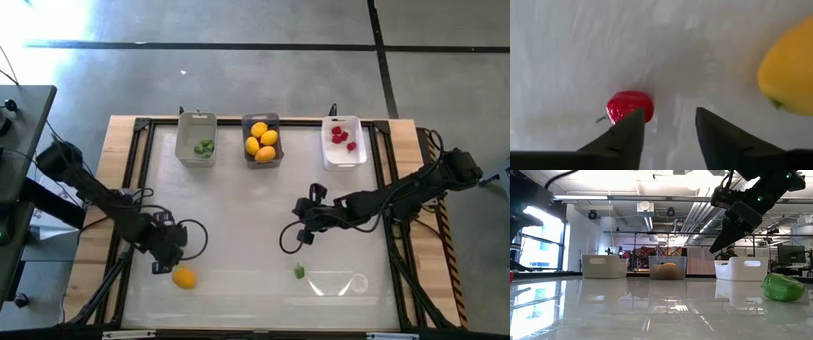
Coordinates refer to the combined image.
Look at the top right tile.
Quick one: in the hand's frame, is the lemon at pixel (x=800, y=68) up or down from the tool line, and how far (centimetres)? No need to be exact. Just 3 centimeters up.
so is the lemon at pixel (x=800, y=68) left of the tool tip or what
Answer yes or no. No.
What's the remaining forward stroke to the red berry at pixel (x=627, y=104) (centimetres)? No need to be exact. Still 3 centimeters.
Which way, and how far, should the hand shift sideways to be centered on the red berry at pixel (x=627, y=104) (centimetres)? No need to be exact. About 3 centimeters left, I think.
